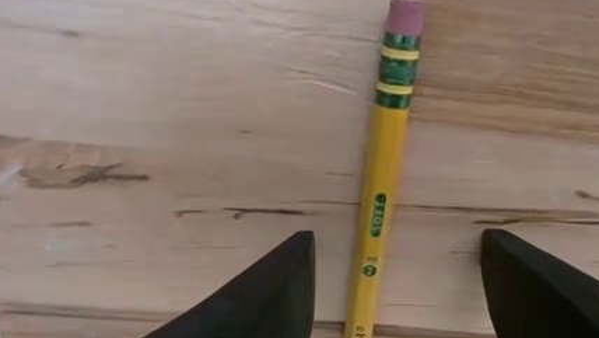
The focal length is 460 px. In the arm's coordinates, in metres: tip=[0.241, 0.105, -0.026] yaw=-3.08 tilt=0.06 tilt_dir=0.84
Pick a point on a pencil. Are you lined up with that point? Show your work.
Pencil: at (379, 197)
Where the gripper would land: (399, 245)
Offset right in the picture: about -0.006 m
Offset up in the picture: about 0.019 m
Picture right, in the arm's axes = (cos(yaw), sin(yaw)) = (cos(-3.08), sin(-3.08)) = (-0.998, -0.062)
Picture up, in the arm's axes = (-sin(yaw), cos(yaw)) = (0.062, -0.998)
Move = offset right * picture right + offset up * picture up = -0.006 * (-0.998, -0.062) + 0.019 * (0.062, -0.998) = (0.007, -0.019) m
Goal = tip + move = (0.241, 0.105) + (0.007, -0.019) = (0.248, 0.086) m
Distance to move = sqrt(0.007^2 + (-0.019)^2) = 0.02025 m
Lined up (within 0.02 m)? 0.02025 >= 0.02, so no
